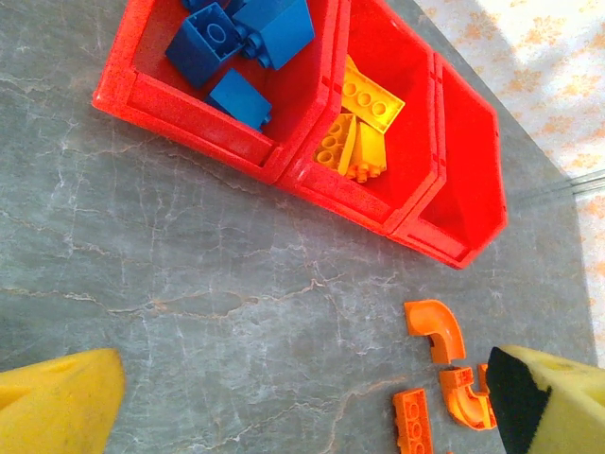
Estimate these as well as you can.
Q: Does the yellow brick at (366, 99) lie on the left-hand or right-hand side of the gripper?
A: Right.
Q: Does the small blue brick at (233, 96) lie on the left-hand or right-hand side of the gripper?
A: Left.
Q: Would the small blue brick at (233, 96) remain out ahead of the end effector after it moves 10 centimetres forward?
A: Yep.
